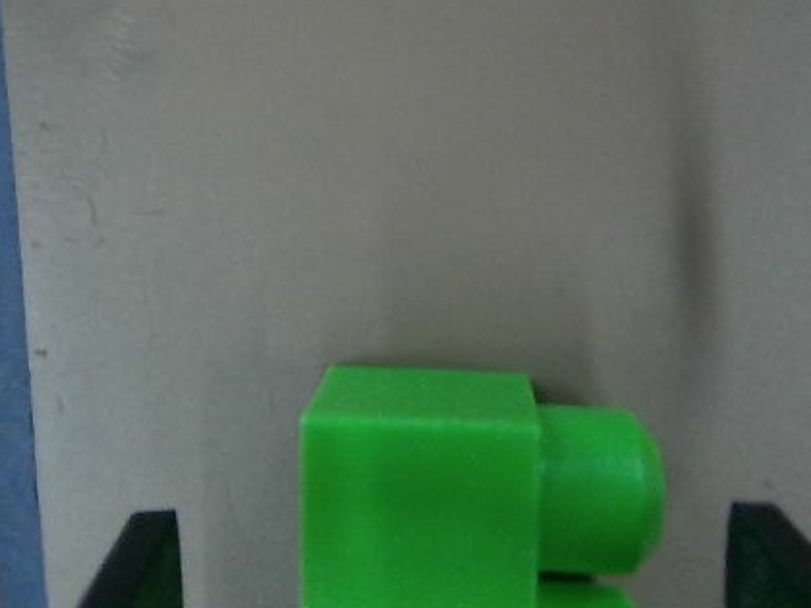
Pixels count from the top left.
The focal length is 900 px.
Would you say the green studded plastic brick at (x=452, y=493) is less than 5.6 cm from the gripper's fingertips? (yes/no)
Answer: yes
